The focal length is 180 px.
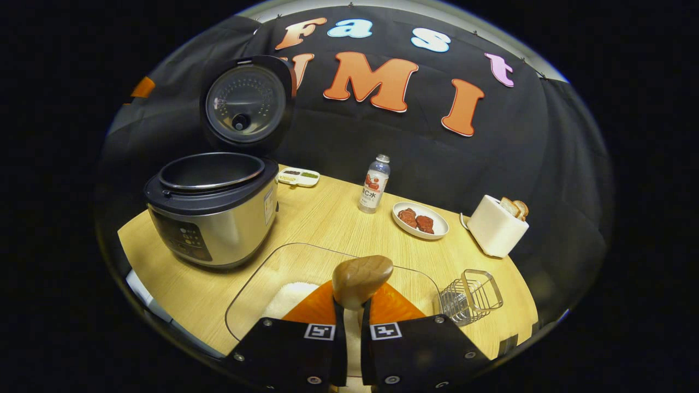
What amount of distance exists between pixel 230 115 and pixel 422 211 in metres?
0.644

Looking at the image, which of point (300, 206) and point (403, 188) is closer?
point (300, 206)

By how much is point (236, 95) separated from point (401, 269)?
504mm

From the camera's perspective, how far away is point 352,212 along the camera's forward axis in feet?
1.671

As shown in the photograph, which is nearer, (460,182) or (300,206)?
(300,206)

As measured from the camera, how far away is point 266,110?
0.253 m

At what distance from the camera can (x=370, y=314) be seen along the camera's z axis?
3.24 inches

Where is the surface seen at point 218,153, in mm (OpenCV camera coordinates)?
(-268, -107, 265)

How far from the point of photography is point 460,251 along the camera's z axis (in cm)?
41.2

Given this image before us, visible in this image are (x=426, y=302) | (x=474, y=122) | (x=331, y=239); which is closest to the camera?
(x=426, y=302)

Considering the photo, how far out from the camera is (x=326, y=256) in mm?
314

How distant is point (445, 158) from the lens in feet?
2.137

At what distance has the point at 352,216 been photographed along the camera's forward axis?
48.4 centimetres

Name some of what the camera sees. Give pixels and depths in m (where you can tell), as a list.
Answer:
- wooden spoon (361,278): 0.090 m
- wooden table (328,218): 0.447 m
- wire chopstick holder (473,297)
- rice cooker (213,213): 0.150 m
- white toaster (497,227): 0.382 m
- small tray (297,176): 0.638 m

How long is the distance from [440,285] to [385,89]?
30.12 inches

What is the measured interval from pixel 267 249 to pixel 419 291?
0.969ft

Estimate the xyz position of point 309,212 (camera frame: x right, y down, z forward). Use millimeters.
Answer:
(-111, 37, 456)

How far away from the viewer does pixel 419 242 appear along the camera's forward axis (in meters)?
0.429
